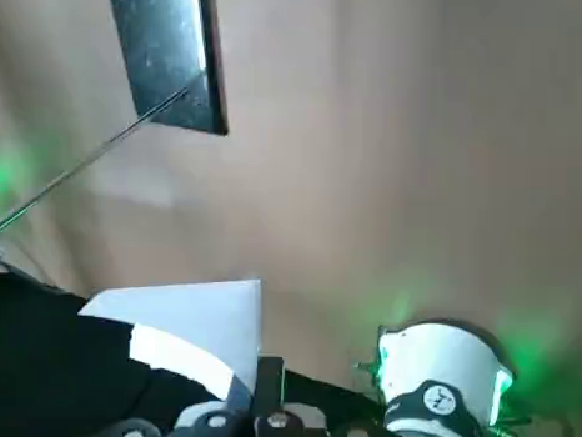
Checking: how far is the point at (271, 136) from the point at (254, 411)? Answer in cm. It's about 50.2 cm.
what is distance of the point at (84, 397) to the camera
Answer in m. About 0.916 m.
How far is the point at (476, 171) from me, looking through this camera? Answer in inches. 20.5 in or so.
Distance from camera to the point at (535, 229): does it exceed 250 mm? yes
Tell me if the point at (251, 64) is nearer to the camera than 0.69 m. yes
